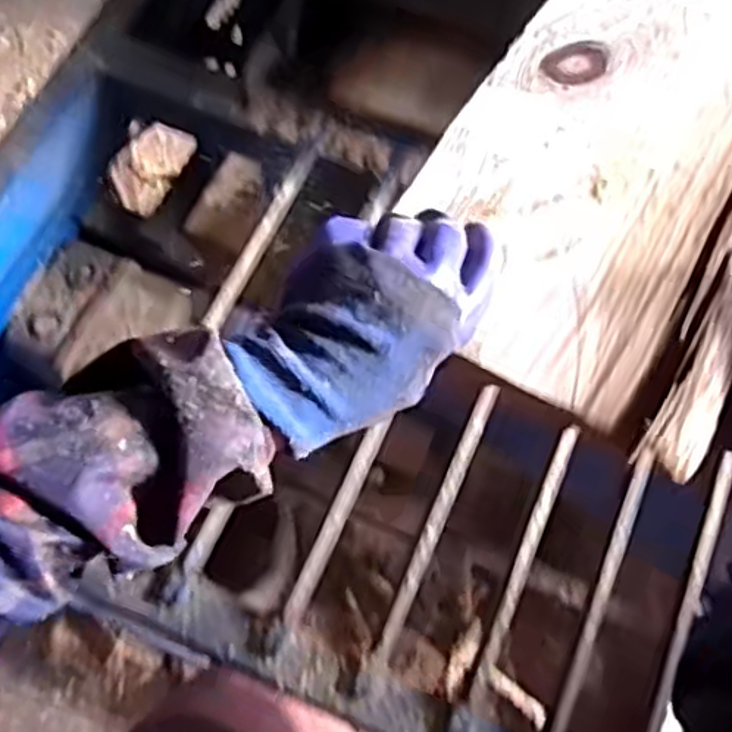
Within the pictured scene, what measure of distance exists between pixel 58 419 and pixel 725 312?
328 mm

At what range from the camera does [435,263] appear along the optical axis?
1.457 feet

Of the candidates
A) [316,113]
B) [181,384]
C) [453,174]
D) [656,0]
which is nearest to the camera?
[181,384]

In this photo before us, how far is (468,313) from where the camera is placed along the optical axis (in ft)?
1.471

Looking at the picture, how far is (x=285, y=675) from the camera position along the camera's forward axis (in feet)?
1.956

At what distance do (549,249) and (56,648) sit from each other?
4.032ft

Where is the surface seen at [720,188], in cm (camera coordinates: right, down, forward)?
(19.8, -9.9, 50.3)

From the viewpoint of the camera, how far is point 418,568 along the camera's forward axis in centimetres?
61.3

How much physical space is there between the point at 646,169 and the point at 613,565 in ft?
0.878

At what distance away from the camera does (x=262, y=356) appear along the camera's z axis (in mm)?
429

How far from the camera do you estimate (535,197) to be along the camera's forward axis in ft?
1.708

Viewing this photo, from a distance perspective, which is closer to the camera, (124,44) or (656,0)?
(656,0)

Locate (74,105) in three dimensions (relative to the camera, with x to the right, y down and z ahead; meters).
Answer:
(-0.255, -0.229, 0.779)

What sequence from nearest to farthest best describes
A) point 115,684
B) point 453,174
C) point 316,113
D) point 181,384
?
point 181,384
point 453,174
point 316,113
point 115,684

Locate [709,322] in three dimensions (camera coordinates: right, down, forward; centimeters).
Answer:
(17.4, -2.2, 46.0)

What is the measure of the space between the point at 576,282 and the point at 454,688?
11.03 inches

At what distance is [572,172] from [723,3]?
0.179 metres

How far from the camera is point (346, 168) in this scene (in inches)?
29.16

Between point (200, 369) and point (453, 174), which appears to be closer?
point (200, 369)

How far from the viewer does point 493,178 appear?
53.0cm

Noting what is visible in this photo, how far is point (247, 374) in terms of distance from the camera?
428mm

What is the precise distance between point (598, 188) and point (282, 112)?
1.132 ft
